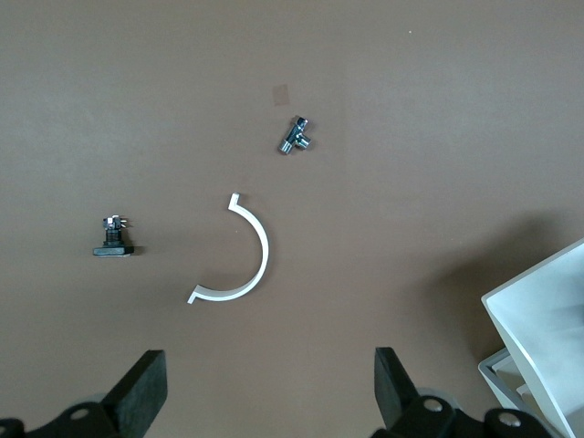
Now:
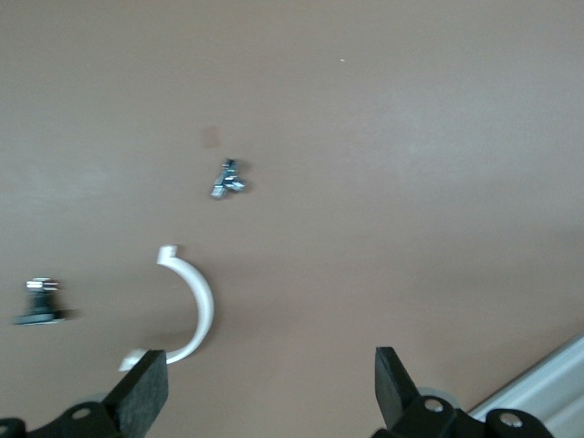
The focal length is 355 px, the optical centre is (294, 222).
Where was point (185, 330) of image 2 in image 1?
[242, 272]
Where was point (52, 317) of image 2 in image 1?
[124, 251]
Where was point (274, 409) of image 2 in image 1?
[316, 345]
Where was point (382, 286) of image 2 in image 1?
[423, 244]
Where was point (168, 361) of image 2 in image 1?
[227, 297]
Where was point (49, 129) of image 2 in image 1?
[130, 76]
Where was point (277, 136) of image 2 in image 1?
[343, 99]
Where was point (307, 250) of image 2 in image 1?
[360, 207]
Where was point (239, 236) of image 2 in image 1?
[299, 190]
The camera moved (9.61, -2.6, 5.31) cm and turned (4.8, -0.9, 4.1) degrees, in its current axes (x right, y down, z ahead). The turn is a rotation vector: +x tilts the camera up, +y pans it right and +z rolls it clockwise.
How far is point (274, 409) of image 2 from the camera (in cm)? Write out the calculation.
Match in image 1: (316, 345)
Lens distortion: small
With the camera's turn undone = (316, 345) rotated by (-4.8, 0.9, -4.1) degrees = (333, 377)
Shift in x = 333 - 274 = 59 px
Pixels from centre = 333 - 294 = 39 px
Depth = (focal length · move right - pixels from centre · move ahead) / shift = (355 · 9.61 - 39 · 5.31) / 59 = (3411.55 - 207.09) / 59 = 3204.46 / 59 = 54.3 cm
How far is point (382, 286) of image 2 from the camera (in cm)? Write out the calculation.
Match in image 1: (423, 244)
Lens distortion: small
With the camera's turn undone = (423, 244) rotated by (-4.8, 0.9, -4.1) degrees = (433, 265)
Shift in x = 433 - 382 = 51 px
Pixels from centre = 433 - 294 = 139 px
Depth = (focal length · move right - pixels from centre · move ahead) / shift = (355 · 9.61 - 139 · 5.31) / 51 = (3411.55 - 738.09) / 51 = 2673.46 / 51 = 52.4 cm
